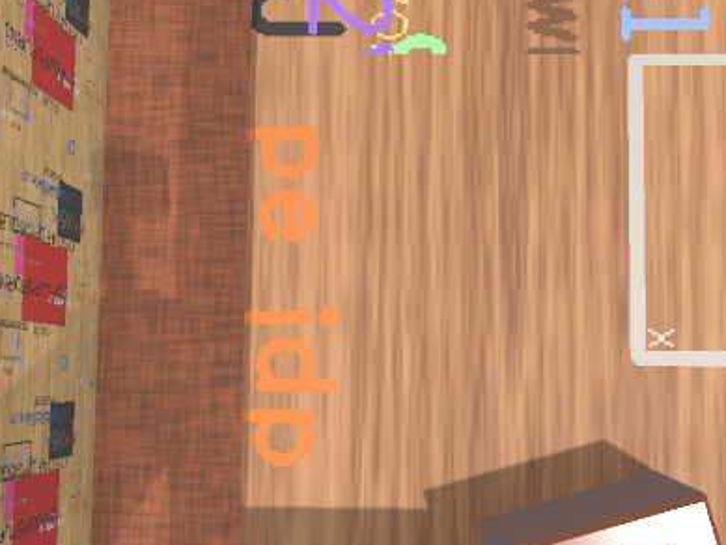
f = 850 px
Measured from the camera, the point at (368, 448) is 185 millimetres away.
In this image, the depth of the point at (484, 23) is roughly 194 millimetres.
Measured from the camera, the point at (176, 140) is 996 millimetres away.
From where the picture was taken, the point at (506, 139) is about 190 millimetres away.
